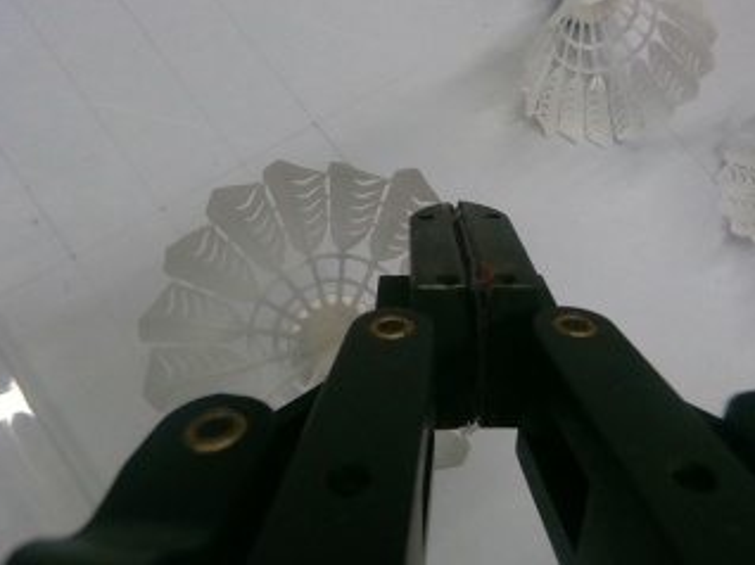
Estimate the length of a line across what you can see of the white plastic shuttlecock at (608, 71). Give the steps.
Actual size ≈ 6.2 cm
Opposite edges: (528, 71), (706, 71)
Size in pixels = 706 − 528 = 178 px
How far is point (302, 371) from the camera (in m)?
0.161
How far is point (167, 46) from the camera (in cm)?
18.8
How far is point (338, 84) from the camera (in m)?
0.195
